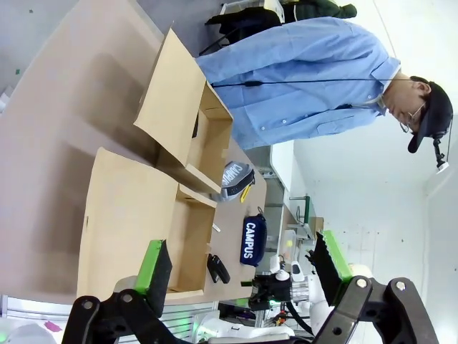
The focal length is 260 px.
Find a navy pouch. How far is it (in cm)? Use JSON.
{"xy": [255, 225], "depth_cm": 109.7}
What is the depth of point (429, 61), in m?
1.91
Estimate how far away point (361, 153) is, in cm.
297.4
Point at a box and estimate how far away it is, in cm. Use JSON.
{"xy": [137, 206], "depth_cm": 42.4}
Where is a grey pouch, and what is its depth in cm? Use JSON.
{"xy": [239, 173], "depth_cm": 92.5}
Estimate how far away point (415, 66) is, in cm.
204.2
